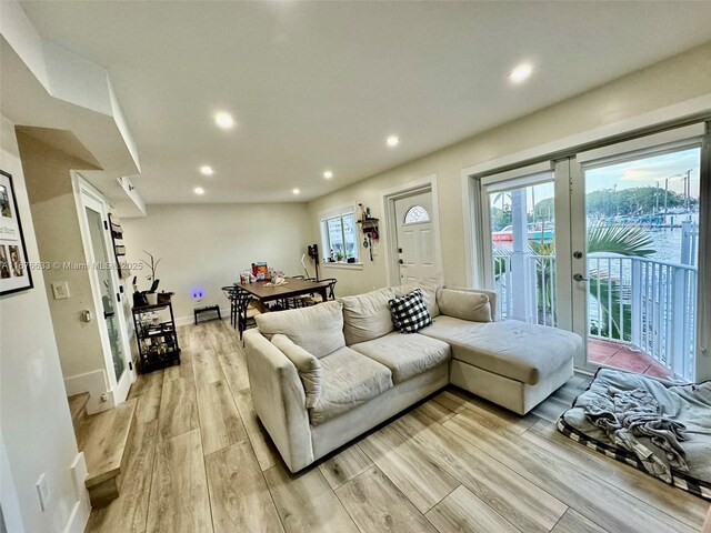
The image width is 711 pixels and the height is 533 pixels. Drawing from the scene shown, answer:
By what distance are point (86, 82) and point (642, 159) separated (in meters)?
3.71

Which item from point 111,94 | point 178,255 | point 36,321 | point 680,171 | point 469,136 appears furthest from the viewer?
point 178,255

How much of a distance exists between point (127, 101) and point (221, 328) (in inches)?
157

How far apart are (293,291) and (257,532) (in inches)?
103

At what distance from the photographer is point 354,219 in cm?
532

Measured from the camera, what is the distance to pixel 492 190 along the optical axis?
10.6 feet

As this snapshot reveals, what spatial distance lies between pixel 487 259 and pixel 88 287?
391cm

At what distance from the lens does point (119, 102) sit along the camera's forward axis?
1895 millimetres

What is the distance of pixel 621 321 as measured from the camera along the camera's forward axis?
103 inches

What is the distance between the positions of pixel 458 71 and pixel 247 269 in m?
5.57

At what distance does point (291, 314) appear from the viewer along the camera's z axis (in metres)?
2.32

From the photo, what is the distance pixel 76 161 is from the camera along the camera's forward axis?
2.25 metres

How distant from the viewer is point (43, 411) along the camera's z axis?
1.34 m

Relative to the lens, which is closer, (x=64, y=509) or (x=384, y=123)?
(x=64, y=509)

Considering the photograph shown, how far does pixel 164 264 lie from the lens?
5.52m

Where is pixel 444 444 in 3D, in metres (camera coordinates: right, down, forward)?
(0.59, 1.17, 1.87)

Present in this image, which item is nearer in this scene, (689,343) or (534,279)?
(689,343)

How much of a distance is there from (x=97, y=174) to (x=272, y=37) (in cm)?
217

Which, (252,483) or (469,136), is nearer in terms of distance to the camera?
(252,483)

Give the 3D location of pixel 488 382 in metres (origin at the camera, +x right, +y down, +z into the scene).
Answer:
(1.03, 0.90, 2.22)

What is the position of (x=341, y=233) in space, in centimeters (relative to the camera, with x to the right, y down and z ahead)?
(-29, -69, 602)

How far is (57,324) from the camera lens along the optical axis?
229 centimetres

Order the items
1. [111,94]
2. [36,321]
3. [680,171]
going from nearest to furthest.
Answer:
[36,321], [111,94], [680,171]
